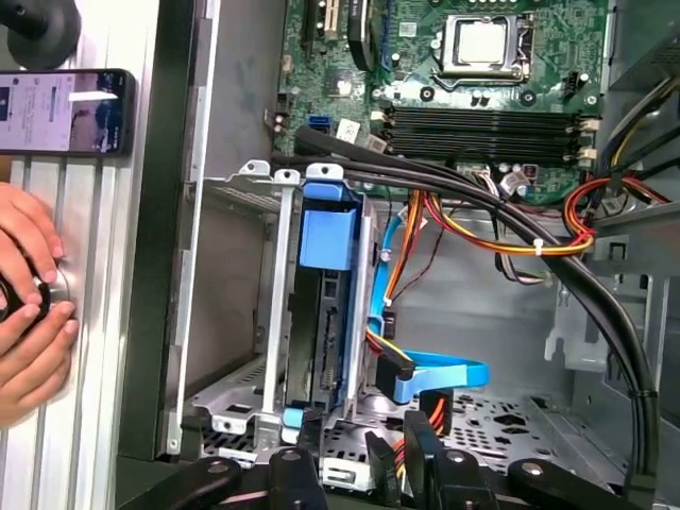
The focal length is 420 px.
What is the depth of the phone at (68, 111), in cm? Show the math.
Real span: about 7.8 cm
Endpoints: (68, 70), (68, 154)
Span in pixels = 154 - 70 = 84 px
Distance = focal length * real span / span in pixels = 420 * 7.8 / 84 = 39.0 cm
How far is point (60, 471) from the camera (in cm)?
38.6
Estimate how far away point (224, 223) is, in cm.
27.6
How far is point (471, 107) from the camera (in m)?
0.316
